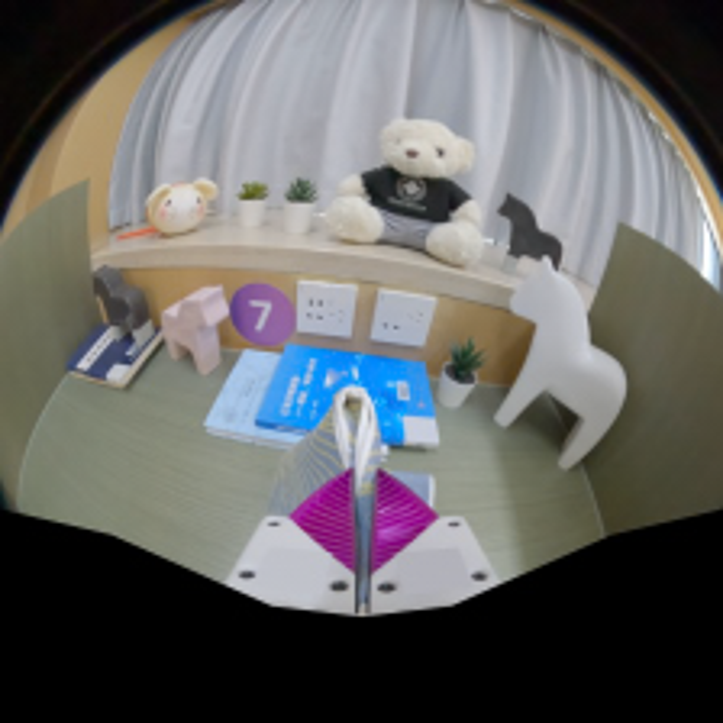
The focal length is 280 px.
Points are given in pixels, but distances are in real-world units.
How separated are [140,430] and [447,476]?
1.443 ft

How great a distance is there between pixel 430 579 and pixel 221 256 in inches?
18.11

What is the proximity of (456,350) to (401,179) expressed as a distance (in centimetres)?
28.6

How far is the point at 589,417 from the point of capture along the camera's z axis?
0.298 metres

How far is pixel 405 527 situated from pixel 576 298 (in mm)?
363

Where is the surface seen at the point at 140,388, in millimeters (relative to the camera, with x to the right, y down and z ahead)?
(-377, 48, 366)

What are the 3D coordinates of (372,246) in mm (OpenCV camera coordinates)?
(17, -182, 429)

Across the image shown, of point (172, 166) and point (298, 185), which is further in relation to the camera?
point (172, 166)

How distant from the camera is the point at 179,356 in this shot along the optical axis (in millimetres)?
436

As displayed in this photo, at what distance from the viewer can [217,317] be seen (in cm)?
35.9

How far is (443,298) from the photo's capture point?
0.411m

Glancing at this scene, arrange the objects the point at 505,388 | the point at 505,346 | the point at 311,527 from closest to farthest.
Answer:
the point at 311,527 → the point at 505,346 → the point at 505,388

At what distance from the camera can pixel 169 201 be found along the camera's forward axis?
0.359 meters

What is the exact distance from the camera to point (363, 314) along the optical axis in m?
0.434

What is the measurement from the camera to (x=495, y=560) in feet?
0.787

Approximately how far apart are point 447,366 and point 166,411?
1.467 feet

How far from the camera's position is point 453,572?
2.56 inches

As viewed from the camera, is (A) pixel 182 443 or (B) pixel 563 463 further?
(B) pixel 563 463

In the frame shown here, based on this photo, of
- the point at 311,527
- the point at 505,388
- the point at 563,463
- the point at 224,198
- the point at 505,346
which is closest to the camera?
the point at 311,527

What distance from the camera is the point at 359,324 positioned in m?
0.444

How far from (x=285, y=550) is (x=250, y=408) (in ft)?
1.038

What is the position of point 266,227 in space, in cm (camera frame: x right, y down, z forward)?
(-18.2, -25.3, 47.4)
